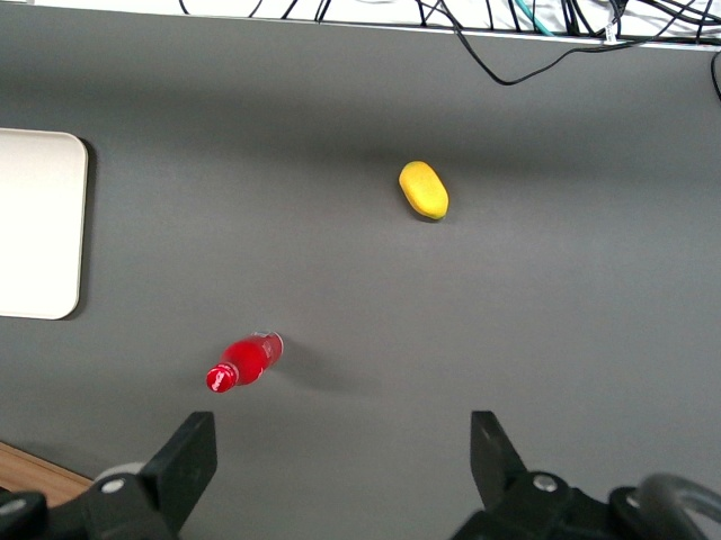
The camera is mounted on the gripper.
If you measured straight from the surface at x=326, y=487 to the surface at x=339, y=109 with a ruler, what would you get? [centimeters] 54.6
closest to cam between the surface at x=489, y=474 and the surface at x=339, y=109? surface at x=489, y=474
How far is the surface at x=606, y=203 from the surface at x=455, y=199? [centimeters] 20.9
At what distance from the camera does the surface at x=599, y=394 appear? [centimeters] 63.9
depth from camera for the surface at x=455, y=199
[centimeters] 63.0
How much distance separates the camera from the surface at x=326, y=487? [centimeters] 65.5
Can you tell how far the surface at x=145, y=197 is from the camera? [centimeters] 64.1
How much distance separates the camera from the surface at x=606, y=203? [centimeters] 62.6
